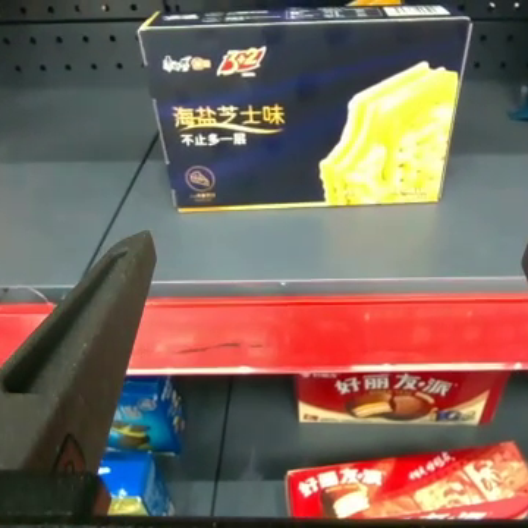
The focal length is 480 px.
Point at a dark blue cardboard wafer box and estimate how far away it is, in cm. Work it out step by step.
Pixel: (305, 94)
Edges: (155, 112), (456, 101)
Span in the image = √((456 − 155)² + (112 − 101)²) = 301 px
Physical span ≈ 16.7 cm
Depth = focal length × physical span ÷ span in the image = 480 × 16.7 ÷ 301 = 26.6 cm
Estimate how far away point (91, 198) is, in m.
0.316
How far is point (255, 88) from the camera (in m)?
0.260
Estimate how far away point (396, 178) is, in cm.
29.4
